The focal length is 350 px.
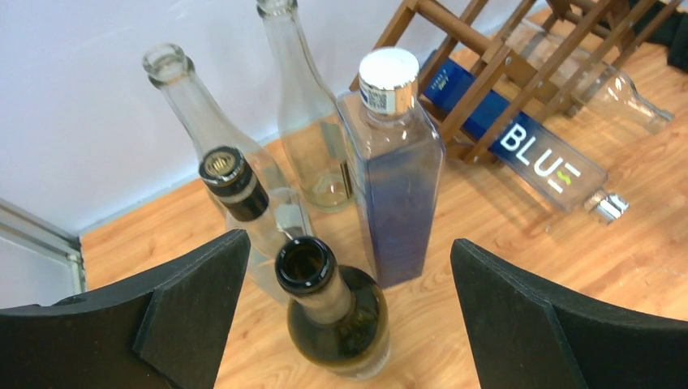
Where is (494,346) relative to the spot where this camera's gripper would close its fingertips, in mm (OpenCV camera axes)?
(43, 25, -48)

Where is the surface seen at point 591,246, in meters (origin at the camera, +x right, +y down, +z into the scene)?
(0.304, 0.061, 0.437)

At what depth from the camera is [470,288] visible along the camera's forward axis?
0.405 feet

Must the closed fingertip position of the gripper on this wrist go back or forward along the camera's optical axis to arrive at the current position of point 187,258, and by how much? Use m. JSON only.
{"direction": "back", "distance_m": 0.039}

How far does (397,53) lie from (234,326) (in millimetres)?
383

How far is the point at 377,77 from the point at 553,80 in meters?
0.37

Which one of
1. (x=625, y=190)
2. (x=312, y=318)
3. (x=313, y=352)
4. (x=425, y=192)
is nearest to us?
(x=312, y=318)

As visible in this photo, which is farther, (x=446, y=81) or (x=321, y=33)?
(x=321, y=33)

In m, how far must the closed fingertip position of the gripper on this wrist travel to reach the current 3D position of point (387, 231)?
0.16

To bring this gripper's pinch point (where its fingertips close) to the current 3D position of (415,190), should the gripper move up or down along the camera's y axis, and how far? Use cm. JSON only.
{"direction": "up", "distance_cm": 2.4}

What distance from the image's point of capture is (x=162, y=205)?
54.3 centimetres

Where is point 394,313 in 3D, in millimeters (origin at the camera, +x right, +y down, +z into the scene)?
(54, 140, 424)

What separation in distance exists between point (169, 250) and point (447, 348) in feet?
1.30

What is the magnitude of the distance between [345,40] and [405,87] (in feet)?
1.32

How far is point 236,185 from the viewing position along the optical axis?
0.21 meters

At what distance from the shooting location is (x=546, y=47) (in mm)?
483

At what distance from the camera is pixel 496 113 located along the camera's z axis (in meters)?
0.42

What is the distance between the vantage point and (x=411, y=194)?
26.0 cm

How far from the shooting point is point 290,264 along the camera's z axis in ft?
0.55

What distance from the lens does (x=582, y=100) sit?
0.48 meters

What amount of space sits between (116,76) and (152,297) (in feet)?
1.45

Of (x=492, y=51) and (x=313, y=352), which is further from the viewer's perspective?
(x=492, y=51)

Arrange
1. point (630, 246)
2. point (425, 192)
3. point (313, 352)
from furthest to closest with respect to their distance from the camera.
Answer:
1. point (630, 246)
2. point (425, 192)
3. point (313, 352)

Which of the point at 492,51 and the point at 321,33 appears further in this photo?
the point at 321,33

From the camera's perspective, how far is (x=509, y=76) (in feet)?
1.15

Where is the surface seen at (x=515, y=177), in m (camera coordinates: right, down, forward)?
(0.236, -0.029, 0.498)

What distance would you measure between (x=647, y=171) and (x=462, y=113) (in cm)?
35.1
